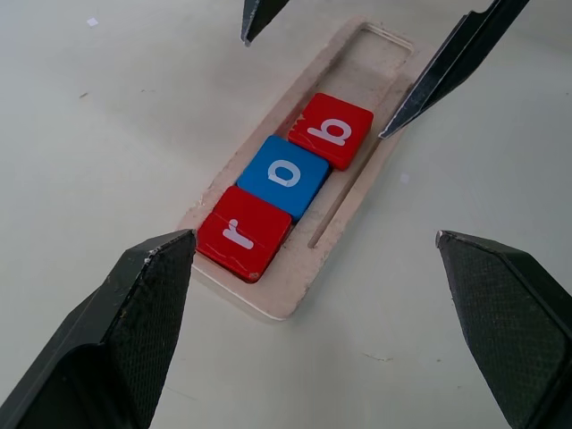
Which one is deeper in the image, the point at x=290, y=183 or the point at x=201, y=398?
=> the point at x=290, y=183
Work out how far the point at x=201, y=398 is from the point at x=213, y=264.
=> ~48 millimeters
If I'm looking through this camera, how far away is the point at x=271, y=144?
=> ~156 millimeters
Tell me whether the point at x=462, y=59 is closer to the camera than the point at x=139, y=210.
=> yep
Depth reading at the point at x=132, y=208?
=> ~149 millimeters
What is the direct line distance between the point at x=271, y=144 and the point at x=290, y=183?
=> ~21 millimeters
